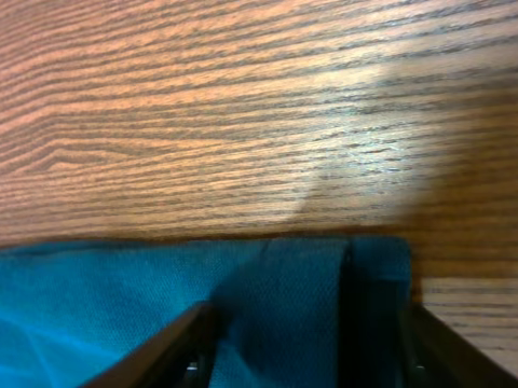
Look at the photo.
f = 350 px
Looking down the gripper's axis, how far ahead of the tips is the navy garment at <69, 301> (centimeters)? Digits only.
3

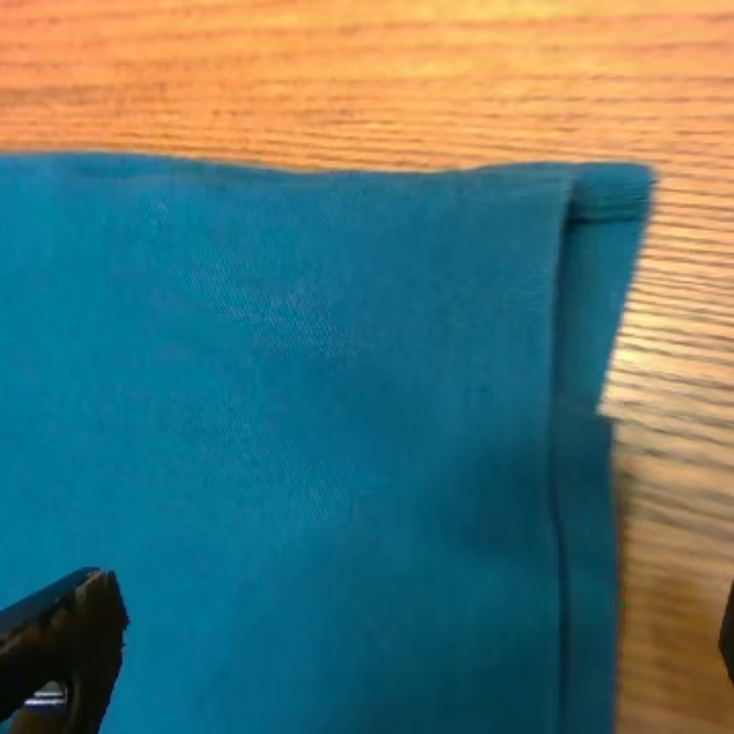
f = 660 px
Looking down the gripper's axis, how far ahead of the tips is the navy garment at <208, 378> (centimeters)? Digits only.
8

